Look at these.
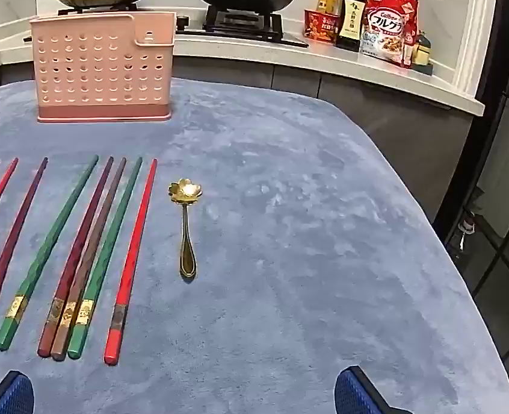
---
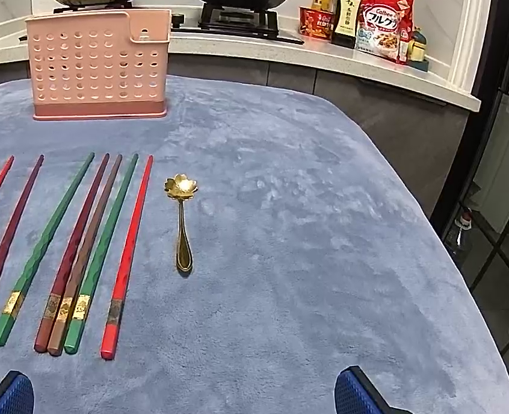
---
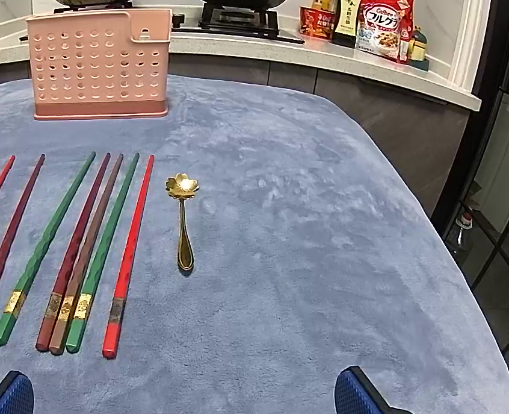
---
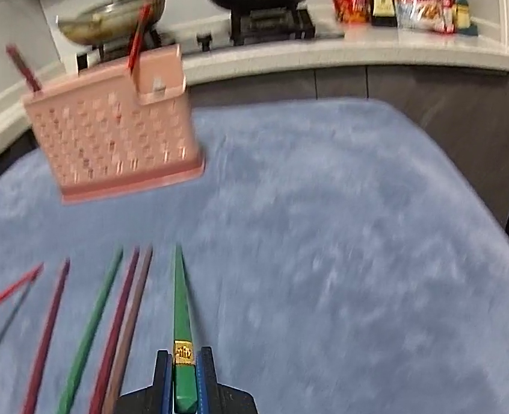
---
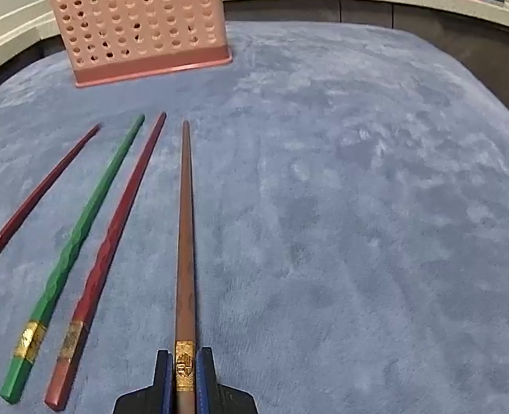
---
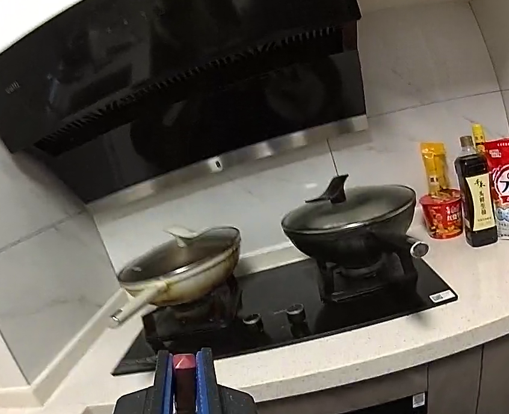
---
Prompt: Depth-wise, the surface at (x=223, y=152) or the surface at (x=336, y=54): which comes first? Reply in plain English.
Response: The surface at (x=336, y=54), by the look of it.

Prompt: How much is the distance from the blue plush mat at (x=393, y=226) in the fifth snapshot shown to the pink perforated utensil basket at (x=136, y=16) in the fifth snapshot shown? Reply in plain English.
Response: Somewhere around 33.0 cm.

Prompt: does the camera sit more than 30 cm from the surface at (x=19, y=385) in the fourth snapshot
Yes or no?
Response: no

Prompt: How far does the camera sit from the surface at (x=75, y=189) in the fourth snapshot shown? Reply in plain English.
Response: The depth is 42.3 cm.

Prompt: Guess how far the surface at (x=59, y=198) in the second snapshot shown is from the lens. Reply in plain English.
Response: 29.3 cm from the camera.

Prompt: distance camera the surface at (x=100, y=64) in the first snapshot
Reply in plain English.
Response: The camera is 42.1 cm from the surface at (x=100, y=64) in the first snapshot.

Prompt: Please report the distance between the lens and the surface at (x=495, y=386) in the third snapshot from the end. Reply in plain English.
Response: I'd estimate 18.1 cm.

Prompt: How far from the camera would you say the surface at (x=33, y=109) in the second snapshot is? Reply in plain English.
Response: I'd say 47.8 cm.

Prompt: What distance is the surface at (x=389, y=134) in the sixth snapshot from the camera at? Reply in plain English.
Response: It's 108.0 cm away.

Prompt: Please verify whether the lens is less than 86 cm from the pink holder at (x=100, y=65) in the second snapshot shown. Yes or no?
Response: yes

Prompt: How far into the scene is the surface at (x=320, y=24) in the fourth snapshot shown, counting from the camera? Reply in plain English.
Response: The depth is 105.9 cm.

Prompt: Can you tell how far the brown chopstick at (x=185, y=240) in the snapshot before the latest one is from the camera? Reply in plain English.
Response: The depth is 17.9 cm.

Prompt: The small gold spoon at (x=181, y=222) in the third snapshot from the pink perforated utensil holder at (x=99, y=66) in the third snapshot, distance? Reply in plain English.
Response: 27.1 cm or so.

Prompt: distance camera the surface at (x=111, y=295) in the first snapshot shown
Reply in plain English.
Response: 21.9 cm or so.

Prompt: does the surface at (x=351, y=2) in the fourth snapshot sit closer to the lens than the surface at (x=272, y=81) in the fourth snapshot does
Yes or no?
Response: no

